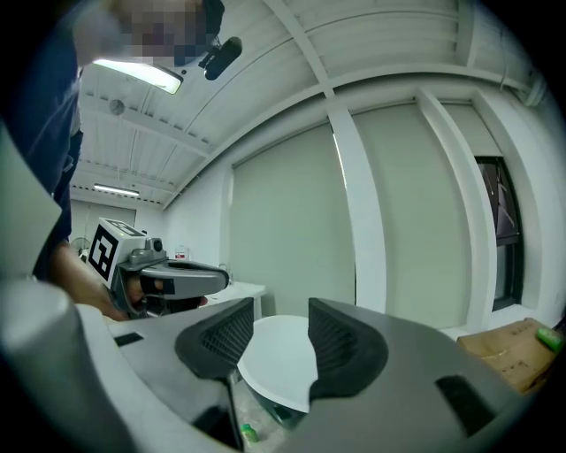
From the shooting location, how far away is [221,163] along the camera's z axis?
1875mm

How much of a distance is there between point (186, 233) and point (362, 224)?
288.9 cm

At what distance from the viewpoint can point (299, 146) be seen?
1329 mm

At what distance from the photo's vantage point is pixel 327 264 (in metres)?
1.057

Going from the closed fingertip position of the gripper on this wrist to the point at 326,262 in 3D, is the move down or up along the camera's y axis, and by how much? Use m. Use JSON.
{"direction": "down", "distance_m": 0.217}

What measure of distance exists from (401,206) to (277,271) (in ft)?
3.996

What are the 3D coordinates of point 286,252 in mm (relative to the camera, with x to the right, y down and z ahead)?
(40, 218, 1264)

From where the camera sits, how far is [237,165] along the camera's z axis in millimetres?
1872

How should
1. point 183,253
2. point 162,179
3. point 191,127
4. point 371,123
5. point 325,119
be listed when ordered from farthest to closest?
point 162,179
point 183,253
point 191,127
point 325,119
point 371,123

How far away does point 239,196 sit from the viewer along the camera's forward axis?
174.6cm

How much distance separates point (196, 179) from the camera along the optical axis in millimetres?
2373

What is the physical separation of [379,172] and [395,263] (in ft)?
2.345

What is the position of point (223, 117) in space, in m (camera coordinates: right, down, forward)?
(-0.762, -1.444, 1.328)

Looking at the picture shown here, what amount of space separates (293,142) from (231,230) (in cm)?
136.5

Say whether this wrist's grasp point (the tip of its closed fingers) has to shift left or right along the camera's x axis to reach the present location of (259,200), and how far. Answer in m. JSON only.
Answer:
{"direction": "left", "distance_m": 0.265}

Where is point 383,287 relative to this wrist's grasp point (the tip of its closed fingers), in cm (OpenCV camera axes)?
(65.3, 32.1, 59.3)

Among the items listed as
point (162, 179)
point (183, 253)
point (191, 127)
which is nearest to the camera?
point (191, 127)

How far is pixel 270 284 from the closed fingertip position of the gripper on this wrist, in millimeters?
1323

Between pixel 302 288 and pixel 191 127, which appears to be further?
pixel 191 127

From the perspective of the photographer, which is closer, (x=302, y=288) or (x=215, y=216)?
(x=302, y=288)

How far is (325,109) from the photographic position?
1.038 m

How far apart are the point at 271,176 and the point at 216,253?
3.963ft

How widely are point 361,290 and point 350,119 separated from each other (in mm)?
1395

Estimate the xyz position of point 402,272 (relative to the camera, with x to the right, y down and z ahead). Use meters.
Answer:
(0.864, 0.310, 0.746)

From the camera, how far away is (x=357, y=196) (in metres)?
0.857

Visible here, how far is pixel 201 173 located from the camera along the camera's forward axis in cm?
228.8

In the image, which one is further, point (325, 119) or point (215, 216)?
point (215, 216)
